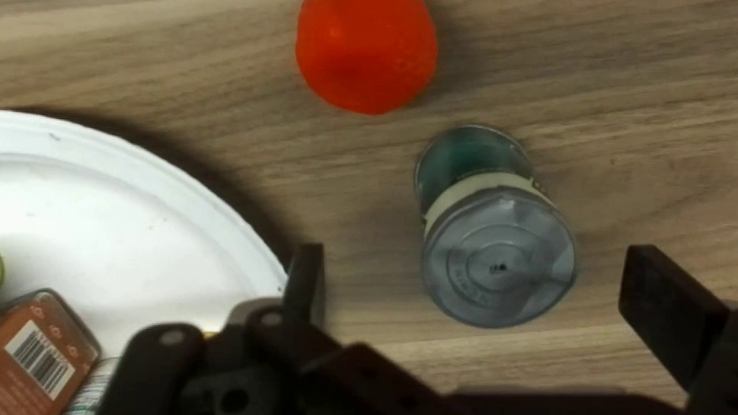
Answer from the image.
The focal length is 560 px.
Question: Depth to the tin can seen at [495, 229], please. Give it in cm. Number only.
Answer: 16

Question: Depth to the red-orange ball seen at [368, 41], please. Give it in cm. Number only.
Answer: 15

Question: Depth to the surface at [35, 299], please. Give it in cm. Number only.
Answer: 24

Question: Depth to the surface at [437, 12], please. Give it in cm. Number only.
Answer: 19

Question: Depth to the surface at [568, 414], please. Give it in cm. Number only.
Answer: 9

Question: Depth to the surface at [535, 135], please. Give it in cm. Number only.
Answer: 21

